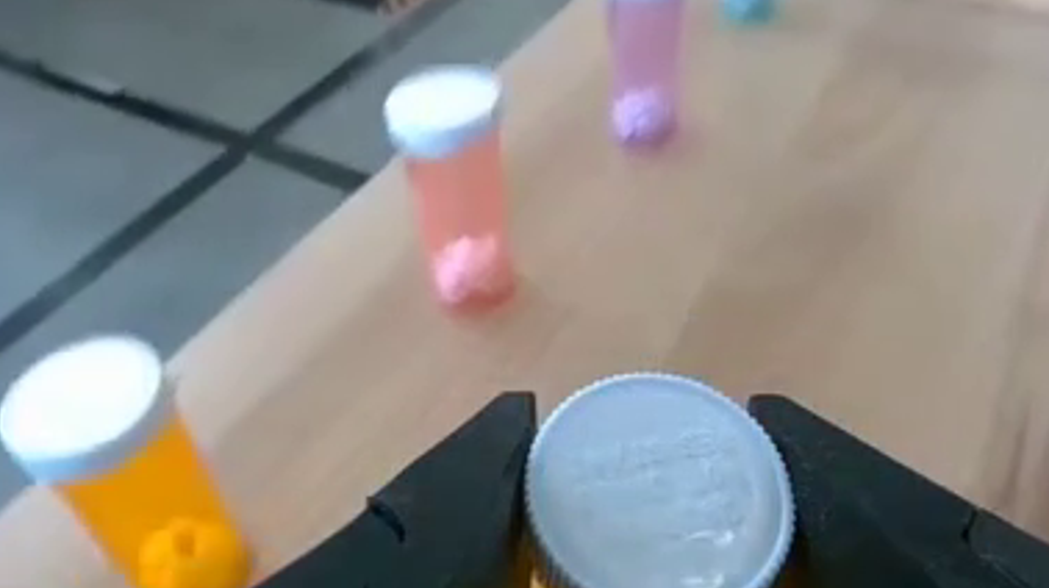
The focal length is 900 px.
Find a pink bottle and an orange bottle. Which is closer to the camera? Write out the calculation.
Pink bottle: pixel (442, 106), depth ≈ 21.7 cm
Orange bottle: pixel (90, 425), depth ≈ 14.7 cm
Comparison: 14.7 < 21.7
Closer to the camera: orange bottle
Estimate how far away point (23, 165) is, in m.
2.000
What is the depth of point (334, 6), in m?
2.468
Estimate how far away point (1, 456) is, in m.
1.431
